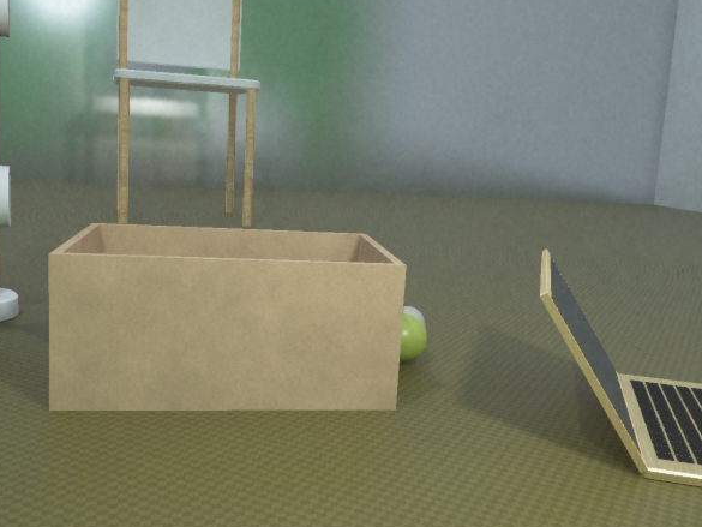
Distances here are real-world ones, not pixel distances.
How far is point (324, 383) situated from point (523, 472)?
245 millimetres

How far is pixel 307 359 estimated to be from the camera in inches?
33.55

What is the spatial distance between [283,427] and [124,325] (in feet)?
0.663

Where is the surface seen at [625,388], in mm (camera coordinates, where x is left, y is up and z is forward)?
(-353, -161, 968)

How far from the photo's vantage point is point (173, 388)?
2.736 feet

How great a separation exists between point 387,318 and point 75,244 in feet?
1.197

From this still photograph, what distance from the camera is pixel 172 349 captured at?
0.826 metres

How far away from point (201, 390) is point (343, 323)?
17.4cm

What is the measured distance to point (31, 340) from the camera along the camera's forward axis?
3.503ft

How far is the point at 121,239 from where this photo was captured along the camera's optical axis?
1041 millimetres

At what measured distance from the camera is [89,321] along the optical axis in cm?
80.7

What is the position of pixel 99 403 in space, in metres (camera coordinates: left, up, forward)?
(0.272, -0.152, 0.824)

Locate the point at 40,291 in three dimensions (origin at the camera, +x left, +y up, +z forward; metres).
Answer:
(0.557, -0.049, 1.368)

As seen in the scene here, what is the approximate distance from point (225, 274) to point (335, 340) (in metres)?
0.144

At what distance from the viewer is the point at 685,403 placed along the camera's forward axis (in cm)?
91.9

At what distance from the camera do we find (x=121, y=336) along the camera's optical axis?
81.5 centimetres

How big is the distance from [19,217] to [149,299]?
1700mm

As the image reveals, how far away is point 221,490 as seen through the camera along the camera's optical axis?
66.1 centimetres
